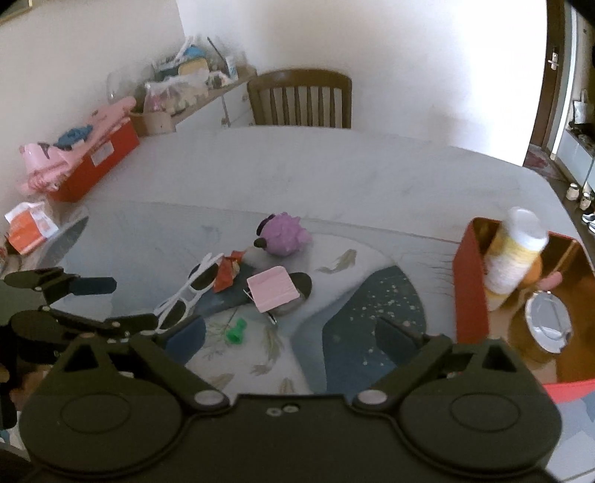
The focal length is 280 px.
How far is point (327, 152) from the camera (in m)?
0.481
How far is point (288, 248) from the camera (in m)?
0.299
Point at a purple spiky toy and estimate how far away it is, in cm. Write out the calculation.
Position in the image: (282, 235)
Edge pixels: (260, 247), (299, 223)
Apparent size = sqrt((299 - 260)**2 + (247 - 223)**2) = 46 px
Physical size ~ 5.0 cm
Distance = focal length * physical size / apparent size = 280 * 5.0 / 46 = 30.4 cm
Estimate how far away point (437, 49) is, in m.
0.735
